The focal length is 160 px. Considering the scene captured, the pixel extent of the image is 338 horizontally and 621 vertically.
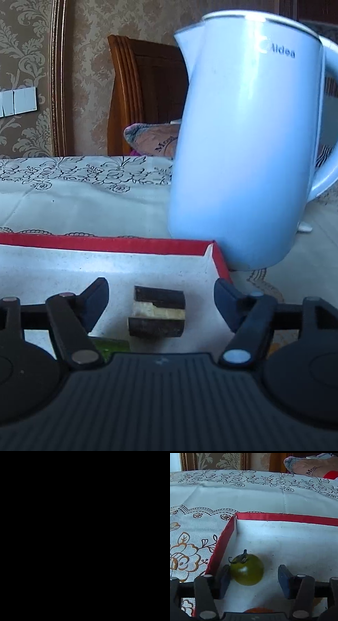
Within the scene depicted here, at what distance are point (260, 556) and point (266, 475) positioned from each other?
0.33 m

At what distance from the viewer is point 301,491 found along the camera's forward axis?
360mm

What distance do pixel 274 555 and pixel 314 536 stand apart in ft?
0.23

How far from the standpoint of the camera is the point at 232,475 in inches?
16.99

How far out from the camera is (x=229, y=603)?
146 mm

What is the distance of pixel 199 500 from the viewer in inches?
12.08

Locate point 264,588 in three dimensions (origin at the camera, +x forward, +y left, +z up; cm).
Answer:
(16.1, -1.0, -5.5)

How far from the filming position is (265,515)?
20.9 cm

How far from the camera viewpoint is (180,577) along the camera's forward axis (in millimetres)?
166

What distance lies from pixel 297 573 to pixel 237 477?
13.30 inches

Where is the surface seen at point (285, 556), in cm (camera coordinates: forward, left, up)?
(19.7, -3.9, -2.4)

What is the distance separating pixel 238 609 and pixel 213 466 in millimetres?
813

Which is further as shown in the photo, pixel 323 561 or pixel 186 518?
pixel 186 518

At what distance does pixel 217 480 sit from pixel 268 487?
0.461 feet

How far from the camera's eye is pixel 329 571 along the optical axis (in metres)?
0.18

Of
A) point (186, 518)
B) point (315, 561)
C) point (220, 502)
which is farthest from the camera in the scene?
point (220, 502)

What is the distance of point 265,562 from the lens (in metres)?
0.19

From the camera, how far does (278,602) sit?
0.15 m

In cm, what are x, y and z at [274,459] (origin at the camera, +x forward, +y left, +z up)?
(100.6, -14.4, 53.4)

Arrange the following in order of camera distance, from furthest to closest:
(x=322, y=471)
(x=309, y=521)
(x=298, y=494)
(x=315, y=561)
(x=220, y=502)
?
(x=322, y=471) > (x=298, y=494) > (x=220, y=502) > (x=309, y=521) > (x=315, y=561)

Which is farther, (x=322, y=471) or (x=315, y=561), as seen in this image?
(x=322, y=471)

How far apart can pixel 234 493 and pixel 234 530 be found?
152 millimetres

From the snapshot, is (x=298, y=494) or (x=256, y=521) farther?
(x=298, y=494)
